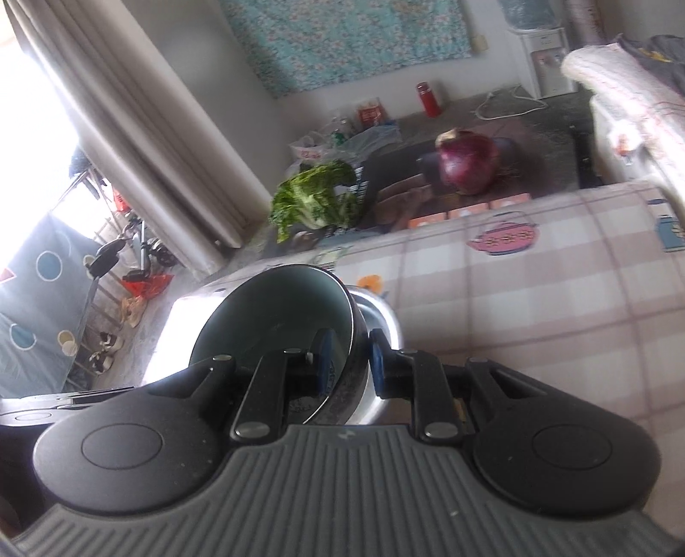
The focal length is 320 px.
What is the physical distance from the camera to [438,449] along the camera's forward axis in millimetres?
50

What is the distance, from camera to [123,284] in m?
2.019

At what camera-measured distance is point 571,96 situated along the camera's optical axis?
1.148m

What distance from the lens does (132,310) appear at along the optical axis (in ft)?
6.014

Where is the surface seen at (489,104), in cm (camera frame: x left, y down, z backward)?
(-75.9, -81.5, -143.2)

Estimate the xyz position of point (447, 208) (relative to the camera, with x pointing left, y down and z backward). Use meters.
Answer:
(-0.150, -0.076, -0.456)

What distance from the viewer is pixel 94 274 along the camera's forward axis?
1.546m

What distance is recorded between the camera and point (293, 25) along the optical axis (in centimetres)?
142.8

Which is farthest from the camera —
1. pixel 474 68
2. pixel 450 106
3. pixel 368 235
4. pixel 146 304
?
pixel 146 304

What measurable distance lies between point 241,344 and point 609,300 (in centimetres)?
28.7

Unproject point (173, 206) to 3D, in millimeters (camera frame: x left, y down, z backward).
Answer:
(857, -262, -1412)

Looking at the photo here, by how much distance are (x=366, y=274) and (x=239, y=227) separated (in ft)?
4.982

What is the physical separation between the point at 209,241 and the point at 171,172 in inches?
16.70

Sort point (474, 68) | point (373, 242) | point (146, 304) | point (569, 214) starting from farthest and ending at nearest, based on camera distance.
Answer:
point (146, 304) → point (474, 68) → point (373, 242) → point (569, 214)

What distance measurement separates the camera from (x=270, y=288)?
0.196 metres

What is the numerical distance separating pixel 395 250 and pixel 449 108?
1573mm

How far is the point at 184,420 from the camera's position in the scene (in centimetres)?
5.3

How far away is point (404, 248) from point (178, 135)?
1.579 metres

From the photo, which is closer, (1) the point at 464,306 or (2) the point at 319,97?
(1) the point at 464,306

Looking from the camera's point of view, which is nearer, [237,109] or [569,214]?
[569,214]

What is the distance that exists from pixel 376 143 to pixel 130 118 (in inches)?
48.15

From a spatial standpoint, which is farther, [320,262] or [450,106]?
[450,106]

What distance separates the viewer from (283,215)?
54.2 centimetres
